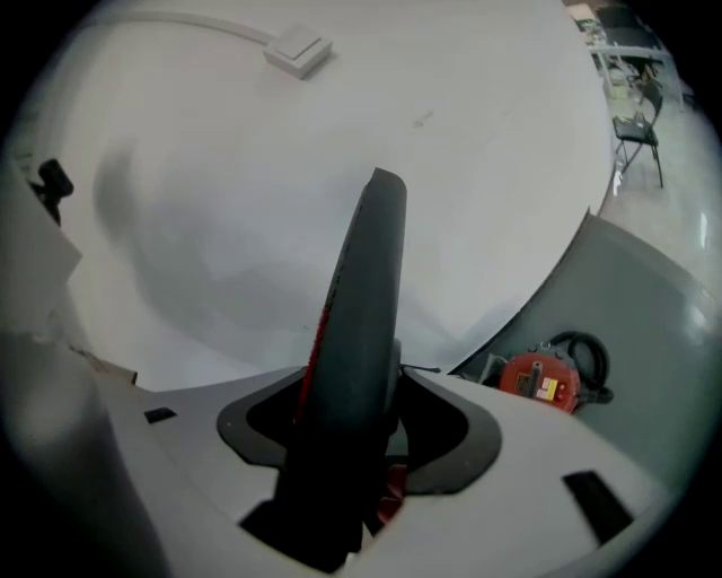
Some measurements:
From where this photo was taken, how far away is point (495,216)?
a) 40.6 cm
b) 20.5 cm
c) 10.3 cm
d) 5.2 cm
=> a
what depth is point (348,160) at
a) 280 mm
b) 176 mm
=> a
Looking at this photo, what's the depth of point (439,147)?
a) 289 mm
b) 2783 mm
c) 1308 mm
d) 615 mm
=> a
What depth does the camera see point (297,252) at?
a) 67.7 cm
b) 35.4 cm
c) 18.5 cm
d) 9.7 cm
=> b
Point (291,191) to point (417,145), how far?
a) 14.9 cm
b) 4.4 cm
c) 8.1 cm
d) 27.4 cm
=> d
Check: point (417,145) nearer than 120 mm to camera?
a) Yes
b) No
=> b
